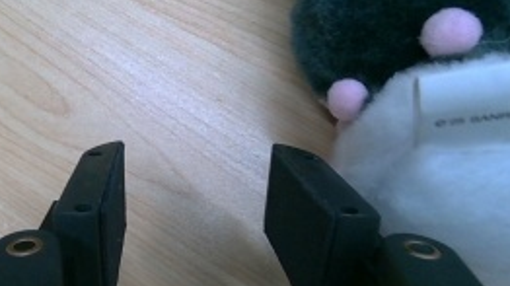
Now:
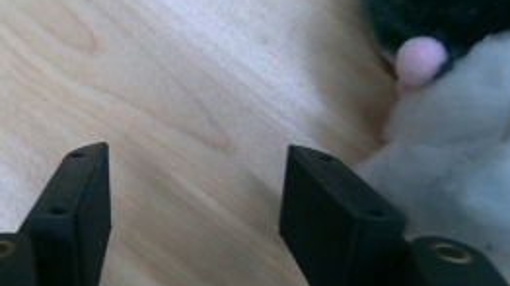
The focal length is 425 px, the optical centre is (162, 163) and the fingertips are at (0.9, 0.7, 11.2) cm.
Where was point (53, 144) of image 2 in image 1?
[26, 198]
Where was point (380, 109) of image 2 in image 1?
[324, 151]
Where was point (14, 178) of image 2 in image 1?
out of view
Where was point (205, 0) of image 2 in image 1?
[164, 68]
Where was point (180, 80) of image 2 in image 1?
[144, 136]
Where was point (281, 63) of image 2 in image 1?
[235, 117]
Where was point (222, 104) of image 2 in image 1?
[184, 155]
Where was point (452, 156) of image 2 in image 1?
[381, 168]
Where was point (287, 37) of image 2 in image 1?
[238, 96]
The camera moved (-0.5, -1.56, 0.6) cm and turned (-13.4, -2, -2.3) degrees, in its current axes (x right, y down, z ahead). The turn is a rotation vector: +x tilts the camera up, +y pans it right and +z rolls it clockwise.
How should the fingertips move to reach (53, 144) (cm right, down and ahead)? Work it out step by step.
In image 1: (26, 198)
Lens distortion: small
With the camera's turn undone = (26, 198) rotated by (13.4, 2, 2.3) degrees = (42, 93)
Shift in y = 93 - 144 = -51 px
Pixels from centre = 93 - 163 = -70 px
Depth = (focal length · move down - pixels from centre · move ahead) / shift = (425 · (-1.56) - (-70) · 0.6) / (-51) = (-663 - (-42)) / (-51) = -621 / (-51) = 12.2 cm
Right of the camera = (x - centre x) · depth / focal length = (53 - 162) · 12.2 / 425 = -3.1 cm
Down from the camera = (y - centre y) · depth / focal length = (144 - 163) · 12.2 / 425 = -0.5 cm
From the fingertips = (right, down, depth) - fingertips = (-3.1, -0.5, 12.2) - (0.9, 0.7, 11.2) = (-4.0, -1.2, 1.0) cm
Would closing now pinch that exact spot? maybe
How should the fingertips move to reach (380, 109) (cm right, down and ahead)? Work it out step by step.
In image 1: (324, 151)
Lens distortion: small
With the camera's turn undone = (324, 151) rotated by (13.4, 2, 2.3) degrees = (349, 55)
Shift in y = 55 - 109 = -54 px
Pixels from centre = 55 - 163 = -108 px
Depth = (focal length · move down - pixels from centre · move ahead) / shift = (425 · (-1.56) - (-108) · 0.6) / (-54) = (-663 - (-64.8)) / (-54) = -598.2 / (-54) = 11.1 cm
Right of the camera = (x - centre x) · depth / focal length = (380 - 162) · 11.1 / 425 = 5.7 cm
Down from the camera = (y - centre y) · depth / focal length = (109 - 163) · 11.1 / 425 = -1.4 cm
From the fingertips = (right, down, depth) - fingertips = (5.7, -1.4, 11.1) - (0.9, 0.7, 11.2) = (4.8, -2.1, -0.1) cm
Would closing now pinch that exact spot? no
